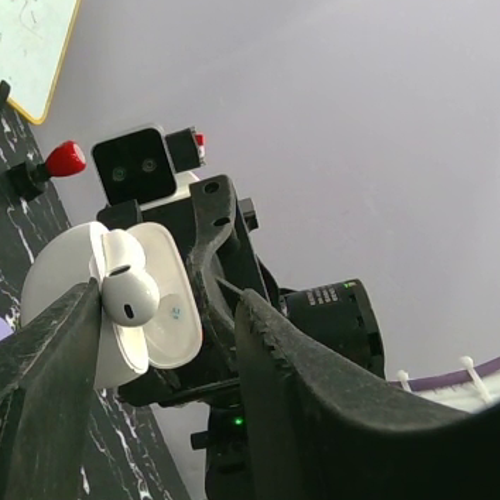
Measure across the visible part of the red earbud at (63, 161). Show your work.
Actual span ≈ 4.3 cm
Endpoints: (47, 170), (82, 152)
Apparent span = √((82 - 47)² + (170 - 152)²) = 39 px
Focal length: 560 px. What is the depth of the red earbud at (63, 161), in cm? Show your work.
Distance from the camera = focal length × actual span / apparent span = 560 × 4.3 / 39 = 61.7 cm
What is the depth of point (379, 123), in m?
0.66
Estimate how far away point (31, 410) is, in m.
0.08
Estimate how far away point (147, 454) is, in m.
0.60
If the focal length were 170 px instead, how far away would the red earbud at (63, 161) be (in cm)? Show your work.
Distance from the camera = focal length × actual span / apparent span = 170 × 4.3 / 39 = 18.7 cm
